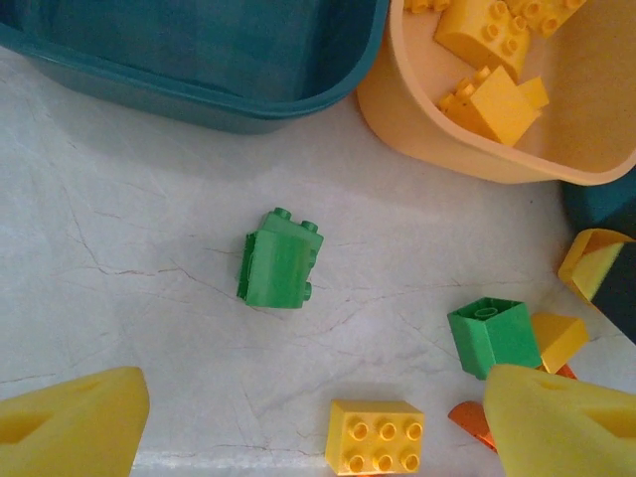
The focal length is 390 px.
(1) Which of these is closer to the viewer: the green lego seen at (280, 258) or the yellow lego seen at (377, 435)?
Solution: the green lego
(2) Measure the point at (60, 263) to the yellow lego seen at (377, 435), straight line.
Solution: 17.6 cm
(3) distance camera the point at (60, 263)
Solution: 17.7 cm
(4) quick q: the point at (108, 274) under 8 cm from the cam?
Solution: no
